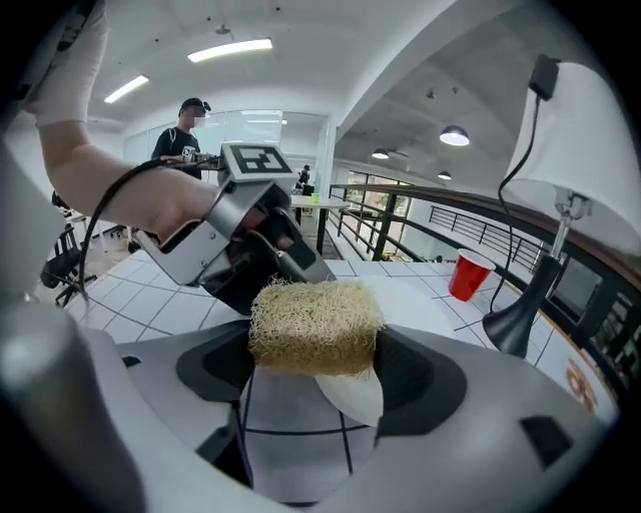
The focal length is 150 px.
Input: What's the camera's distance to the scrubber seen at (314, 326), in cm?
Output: 6.9 cm
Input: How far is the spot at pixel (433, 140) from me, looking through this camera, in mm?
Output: 3372 mm
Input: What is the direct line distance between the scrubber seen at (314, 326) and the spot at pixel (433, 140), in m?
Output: 5.969 m
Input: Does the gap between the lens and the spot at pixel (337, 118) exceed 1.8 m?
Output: Yes
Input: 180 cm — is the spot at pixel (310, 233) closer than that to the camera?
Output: No
